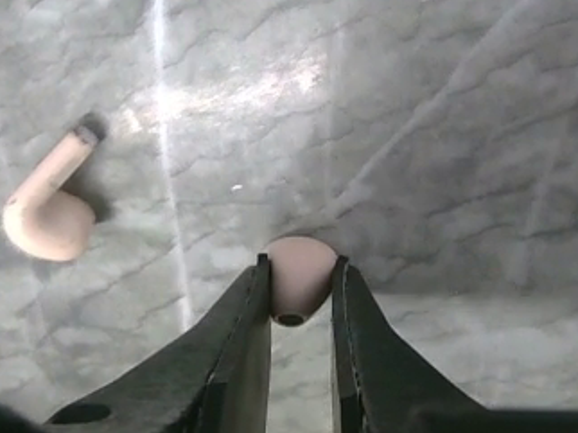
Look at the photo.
### Distance of the spot at pixel 185,184 from the lens? No need to be exact.
6 inches.

### nearer the camera? the spot at pixel 525,282 or the spot at pixel 210,408
The spot at pixel 210,408.

### Estimate the distance from the camera to the spot at pixel 115,336. No need to be exact.
About 7 inches from the camera.

